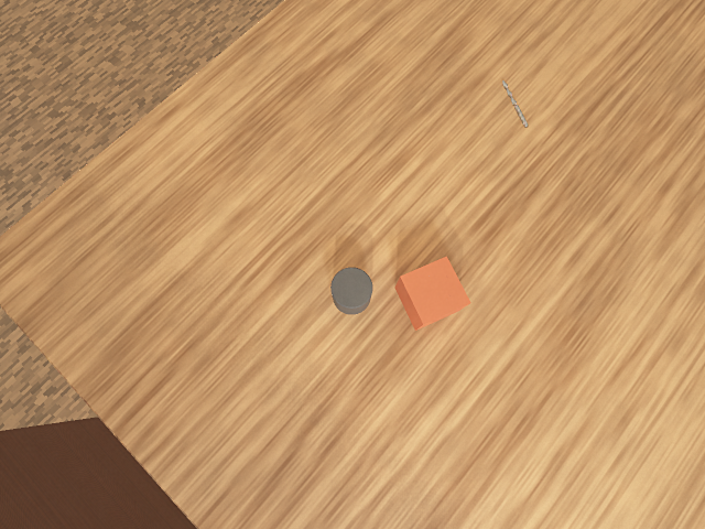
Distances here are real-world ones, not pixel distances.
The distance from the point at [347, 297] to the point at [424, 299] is 62 mm.
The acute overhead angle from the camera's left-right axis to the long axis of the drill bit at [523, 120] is 71 degrees.
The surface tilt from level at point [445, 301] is 0 degrees.
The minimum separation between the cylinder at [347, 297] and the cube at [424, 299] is 23 mm.
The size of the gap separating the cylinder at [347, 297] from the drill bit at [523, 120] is 230 mm.
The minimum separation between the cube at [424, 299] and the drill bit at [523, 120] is 178 mm.
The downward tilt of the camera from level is 74 degrees.
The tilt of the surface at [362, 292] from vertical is 89 degrees.
